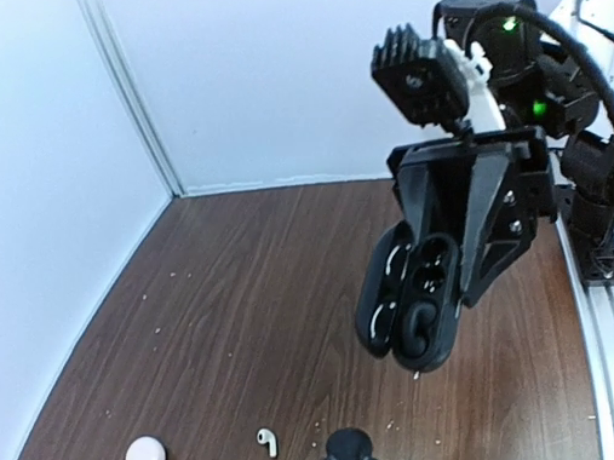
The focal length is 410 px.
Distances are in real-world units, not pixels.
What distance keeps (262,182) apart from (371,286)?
66.1 centimetres

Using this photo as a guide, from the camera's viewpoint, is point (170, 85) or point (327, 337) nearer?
point (327, 337)

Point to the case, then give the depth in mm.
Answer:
(419, 291), 175 mm

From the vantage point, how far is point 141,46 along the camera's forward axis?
2.255 ft

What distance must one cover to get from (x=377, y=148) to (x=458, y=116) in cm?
52.4

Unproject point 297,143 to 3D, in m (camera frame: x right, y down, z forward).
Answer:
(-0.019, -0.160, 0.745)

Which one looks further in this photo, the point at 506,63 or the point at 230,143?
the point at 230,143

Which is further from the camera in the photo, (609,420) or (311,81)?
(311,81)

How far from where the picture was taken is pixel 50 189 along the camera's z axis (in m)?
0.580

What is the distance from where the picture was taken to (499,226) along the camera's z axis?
211mm

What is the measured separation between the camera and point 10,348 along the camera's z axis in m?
0.475

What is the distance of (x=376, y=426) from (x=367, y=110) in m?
0.500

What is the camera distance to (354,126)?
0.690 metres

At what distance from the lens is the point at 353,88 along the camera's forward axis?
2.118ft

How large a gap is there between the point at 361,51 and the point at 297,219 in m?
0.287

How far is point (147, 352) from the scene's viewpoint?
512 millimetres

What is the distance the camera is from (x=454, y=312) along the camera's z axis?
0.170 m

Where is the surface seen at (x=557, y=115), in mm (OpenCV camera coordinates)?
(191, -93, 267)
